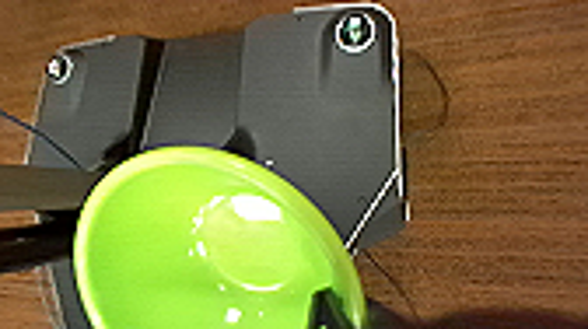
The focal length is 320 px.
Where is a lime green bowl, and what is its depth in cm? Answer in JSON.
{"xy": [208, 250], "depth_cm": 16.4}
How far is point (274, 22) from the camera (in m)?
0.493
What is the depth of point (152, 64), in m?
0.574
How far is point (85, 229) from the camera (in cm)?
13.3
